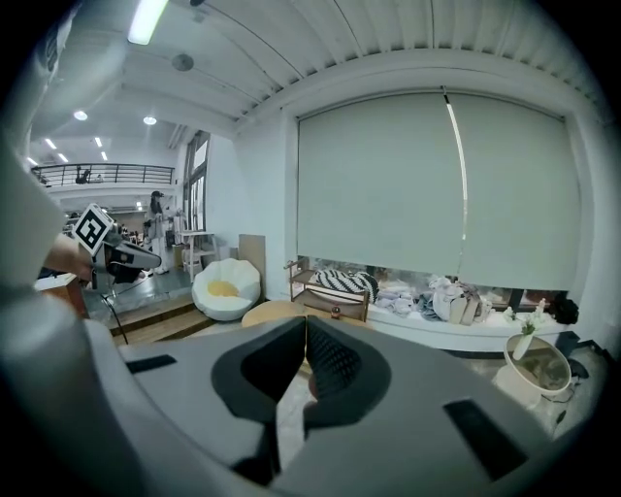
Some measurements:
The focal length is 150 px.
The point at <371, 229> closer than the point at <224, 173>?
Yes.

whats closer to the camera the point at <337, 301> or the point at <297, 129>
The point at <337, 301>.

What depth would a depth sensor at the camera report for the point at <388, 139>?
1.11 m.

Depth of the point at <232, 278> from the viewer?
1.88 m.

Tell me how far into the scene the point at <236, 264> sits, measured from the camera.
1.97 m.

